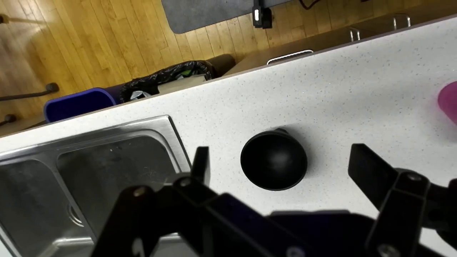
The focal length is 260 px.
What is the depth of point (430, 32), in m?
0.411
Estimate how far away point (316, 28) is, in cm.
123.9
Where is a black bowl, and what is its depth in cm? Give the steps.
Pixel: (273, 160)
Endpoints: (254, 135), (293, 186)
Size in the image = √((293 − 254)² + (186 − 135)²) = 64 px
Physical size ≈ 12.2 cm
Depth = focal length × physical size ÷ size in the image = 260 × 12.2 ÷ 64 = 49.6 cm
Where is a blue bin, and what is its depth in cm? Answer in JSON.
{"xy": [80, 104], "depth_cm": 113.4}
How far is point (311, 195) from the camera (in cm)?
55.9
